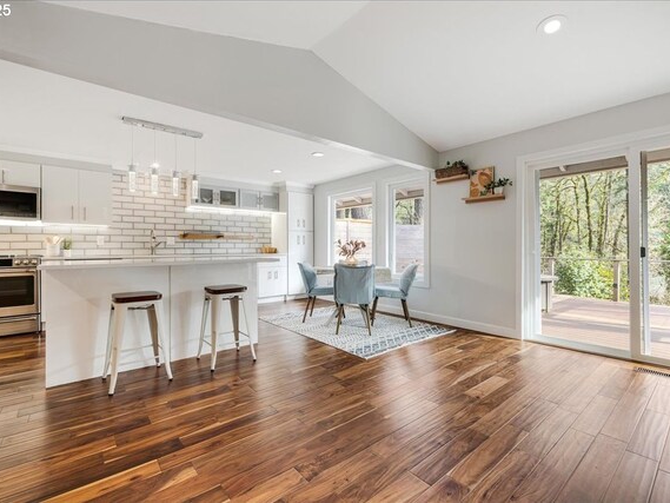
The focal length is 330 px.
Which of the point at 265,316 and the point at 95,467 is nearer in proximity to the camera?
the point at 95,467

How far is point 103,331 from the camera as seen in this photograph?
267 centimetres

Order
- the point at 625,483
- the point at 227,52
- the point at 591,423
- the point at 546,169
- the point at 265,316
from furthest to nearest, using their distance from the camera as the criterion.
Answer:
the point at 265,316, the point at 546,169, the point at 227,52, the point at 591,423, the point at 625,483

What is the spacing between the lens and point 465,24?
8.05 ft

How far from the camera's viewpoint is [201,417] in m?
2.05

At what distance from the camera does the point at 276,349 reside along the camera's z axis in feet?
11.1

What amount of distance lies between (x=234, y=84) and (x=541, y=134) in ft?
10.3

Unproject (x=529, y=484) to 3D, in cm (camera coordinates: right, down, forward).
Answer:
(87, 104, 148)

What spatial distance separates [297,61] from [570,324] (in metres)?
4.32

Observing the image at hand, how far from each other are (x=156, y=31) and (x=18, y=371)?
292cm

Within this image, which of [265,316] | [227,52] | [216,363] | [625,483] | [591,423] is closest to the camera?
[625,483]

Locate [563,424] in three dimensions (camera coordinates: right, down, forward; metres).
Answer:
(1.36, 1.03, 1.97)

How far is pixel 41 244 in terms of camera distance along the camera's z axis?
417cm

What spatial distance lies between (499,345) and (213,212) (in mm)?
4777

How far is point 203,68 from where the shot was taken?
232cm

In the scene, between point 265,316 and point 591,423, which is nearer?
point 591,423

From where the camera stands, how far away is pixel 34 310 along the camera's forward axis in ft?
12.7

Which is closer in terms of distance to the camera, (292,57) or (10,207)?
(292,57)

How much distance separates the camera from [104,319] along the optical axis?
2.67m

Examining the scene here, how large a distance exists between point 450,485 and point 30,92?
12.5ft

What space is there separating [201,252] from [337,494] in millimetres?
4906

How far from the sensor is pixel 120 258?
11.6 feet

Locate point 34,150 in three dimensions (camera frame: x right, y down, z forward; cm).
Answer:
(-354, -119, 387)
